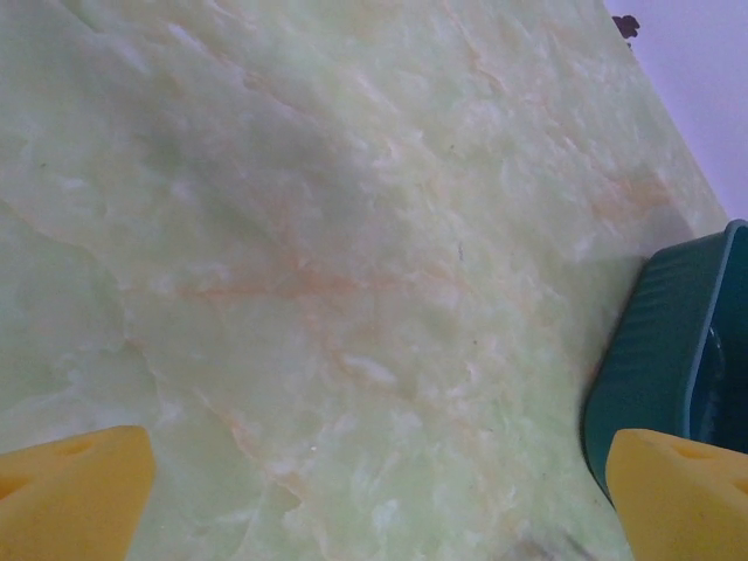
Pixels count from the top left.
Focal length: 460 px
Relative to the gripper, how far over to the left or right is the dark teal plastic tub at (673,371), in centimeters? Just the number. Use signs: + is right.
Answer: +16.3
How far is it, along the gripper's heading, from the fingertips to the dark teal plastic tub, in centimeters? Just the number.
Answer: 13.1
